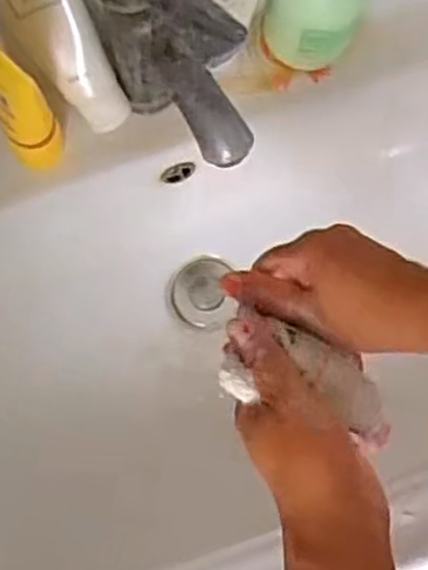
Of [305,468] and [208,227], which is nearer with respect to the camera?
[305,468]

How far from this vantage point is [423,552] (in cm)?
49.0

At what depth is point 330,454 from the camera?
0.36 meters

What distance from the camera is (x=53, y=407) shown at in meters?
0.61

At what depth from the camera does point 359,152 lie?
650 mm

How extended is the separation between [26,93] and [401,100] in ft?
0.99

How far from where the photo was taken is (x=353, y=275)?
0.40 metres

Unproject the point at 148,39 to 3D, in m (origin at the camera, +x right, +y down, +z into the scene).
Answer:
(-0.039, -0.146, 0.459)

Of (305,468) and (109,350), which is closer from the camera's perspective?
(305,468)

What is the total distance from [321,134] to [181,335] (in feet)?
0.68

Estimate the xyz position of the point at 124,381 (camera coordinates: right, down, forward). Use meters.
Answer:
(-0.076, 0.081, 0.638)

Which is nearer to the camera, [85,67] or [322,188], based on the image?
[85,67]

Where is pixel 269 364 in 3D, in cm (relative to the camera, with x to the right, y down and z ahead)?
(2.9, 4.2, 39.8)

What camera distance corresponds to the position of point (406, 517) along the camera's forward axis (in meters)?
0.51

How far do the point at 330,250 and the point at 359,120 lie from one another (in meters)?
0.26

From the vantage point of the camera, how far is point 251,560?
1.648 ft

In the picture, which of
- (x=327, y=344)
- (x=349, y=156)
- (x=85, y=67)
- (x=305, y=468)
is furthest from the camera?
(x=349, y=156)

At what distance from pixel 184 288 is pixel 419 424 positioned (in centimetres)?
23.6

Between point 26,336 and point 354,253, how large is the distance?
0.31 metres

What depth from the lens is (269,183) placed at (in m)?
0.67

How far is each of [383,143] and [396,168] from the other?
2.6 centimetres

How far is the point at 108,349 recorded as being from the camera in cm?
64.5

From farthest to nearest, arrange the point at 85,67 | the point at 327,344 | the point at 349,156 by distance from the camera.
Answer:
the point at 349,156, the point at 85,67, the point at 327,344
